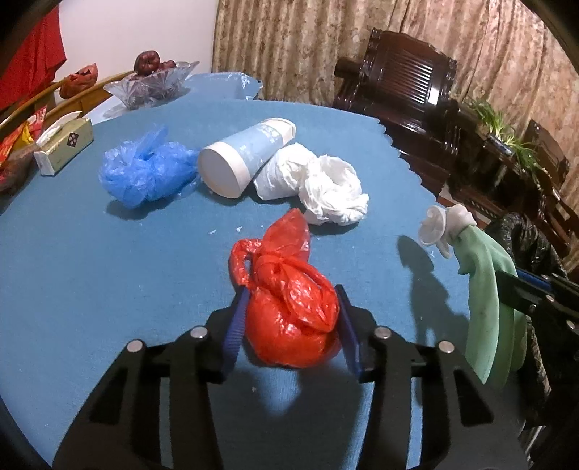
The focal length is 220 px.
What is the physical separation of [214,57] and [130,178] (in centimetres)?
254.3

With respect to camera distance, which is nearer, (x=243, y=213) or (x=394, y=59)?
(x=243, y=213)

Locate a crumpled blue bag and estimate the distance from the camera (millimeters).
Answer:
[145, 174], 149 millimeters

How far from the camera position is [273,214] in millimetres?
188

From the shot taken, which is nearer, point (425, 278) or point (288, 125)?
point (425, 278)

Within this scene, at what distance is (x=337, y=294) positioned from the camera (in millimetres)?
107

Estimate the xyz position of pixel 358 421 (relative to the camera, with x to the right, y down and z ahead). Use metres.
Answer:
(0.039, 0.106, 0.091)

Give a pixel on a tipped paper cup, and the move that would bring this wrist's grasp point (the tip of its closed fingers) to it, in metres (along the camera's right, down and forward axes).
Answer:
(246, 156), offset (-0.035, -0.098, 0.033)

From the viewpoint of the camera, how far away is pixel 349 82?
40.18 inches

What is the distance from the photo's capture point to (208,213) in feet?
0.594

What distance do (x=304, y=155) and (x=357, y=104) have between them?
1.133 metres

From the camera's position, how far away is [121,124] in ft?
0.994

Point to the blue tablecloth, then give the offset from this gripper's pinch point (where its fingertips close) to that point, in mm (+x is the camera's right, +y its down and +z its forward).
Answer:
(109,271), offset (-143, -8, -1)

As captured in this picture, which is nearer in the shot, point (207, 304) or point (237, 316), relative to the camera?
point (237, 316)

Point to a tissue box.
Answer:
(65, 145)

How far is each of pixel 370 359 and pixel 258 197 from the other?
0.547 ft

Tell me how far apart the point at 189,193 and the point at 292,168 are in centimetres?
10.0

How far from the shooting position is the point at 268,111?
0.334 m

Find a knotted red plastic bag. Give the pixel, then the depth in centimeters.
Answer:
(290, 315), 9.6 centimeters

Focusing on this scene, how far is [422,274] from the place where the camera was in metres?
0.165

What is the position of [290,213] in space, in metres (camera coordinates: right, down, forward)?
(-0.001, -0.014, 0.130)

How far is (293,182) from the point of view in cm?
18.1

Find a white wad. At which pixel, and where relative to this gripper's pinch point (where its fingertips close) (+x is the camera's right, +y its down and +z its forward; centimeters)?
[326, 184], offset (2.6, -7.3, 2.9)
